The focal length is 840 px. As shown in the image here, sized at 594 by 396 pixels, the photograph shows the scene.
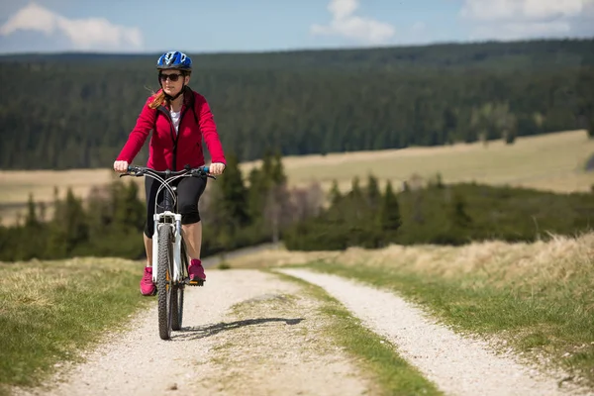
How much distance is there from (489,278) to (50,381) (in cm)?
1374

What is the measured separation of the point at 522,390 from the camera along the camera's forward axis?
7.96 metres

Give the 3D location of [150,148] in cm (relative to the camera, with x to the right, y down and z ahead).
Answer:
(-198, -68, 1142)

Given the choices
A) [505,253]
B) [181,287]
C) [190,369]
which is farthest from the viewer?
[505,253]

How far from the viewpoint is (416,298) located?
16797mm

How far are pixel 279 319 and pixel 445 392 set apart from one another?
17.1ft

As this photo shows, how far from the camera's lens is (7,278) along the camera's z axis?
16438 millimetres

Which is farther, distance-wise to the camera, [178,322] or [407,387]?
[178,322]

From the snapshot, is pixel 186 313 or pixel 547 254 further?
pixel 547 254

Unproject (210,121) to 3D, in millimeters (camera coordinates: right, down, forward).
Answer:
(-1168, -1035, 11359)

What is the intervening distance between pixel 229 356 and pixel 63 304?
468cm

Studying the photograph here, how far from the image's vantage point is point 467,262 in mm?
24516

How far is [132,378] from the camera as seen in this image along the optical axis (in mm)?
8844

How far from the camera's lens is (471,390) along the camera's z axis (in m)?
8.02

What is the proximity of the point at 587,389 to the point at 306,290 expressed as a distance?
11345 mm

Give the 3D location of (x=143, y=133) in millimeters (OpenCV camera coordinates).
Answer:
(-2038, -858, 11148)

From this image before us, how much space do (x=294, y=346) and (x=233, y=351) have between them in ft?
2.45

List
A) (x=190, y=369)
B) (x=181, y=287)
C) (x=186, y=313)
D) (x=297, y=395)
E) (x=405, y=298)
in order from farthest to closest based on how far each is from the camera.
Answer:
(x=405, y=298), (x=186, y=313), (x=181, y=287), (x=190, y=369), (x=297, y=395)

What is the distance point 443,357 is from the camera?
32.7 ft

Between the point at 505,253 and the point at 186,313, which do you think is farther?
the point at 505,253

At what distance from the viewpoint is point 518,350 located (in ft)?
32.7

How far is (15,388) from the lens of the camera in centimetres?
794

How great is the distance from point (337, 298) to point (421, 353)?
733 cm
